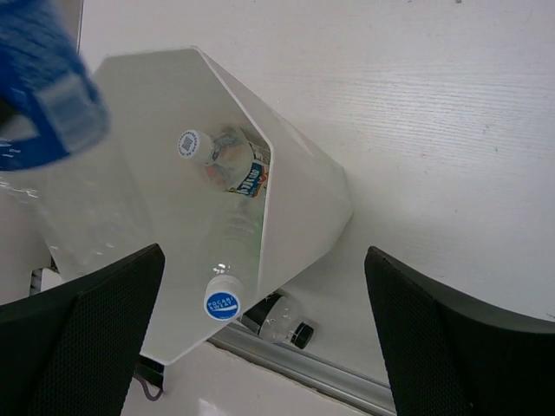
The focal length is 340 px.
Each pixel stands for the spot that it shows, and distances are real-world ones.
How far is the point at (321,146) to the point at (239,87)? Around 10.6 in.
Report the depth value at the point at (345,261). Around 18.1 in.
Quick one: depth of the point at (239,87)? Around 8.4 in.
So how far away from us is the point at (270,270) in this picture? Around 8.0 in.
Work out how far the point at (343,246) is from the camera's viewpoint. Around 18.1 in.
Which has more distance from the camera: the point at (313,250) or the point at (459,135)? The point at (459,135).
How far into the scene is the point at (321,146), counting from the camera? Around 18.5 in.
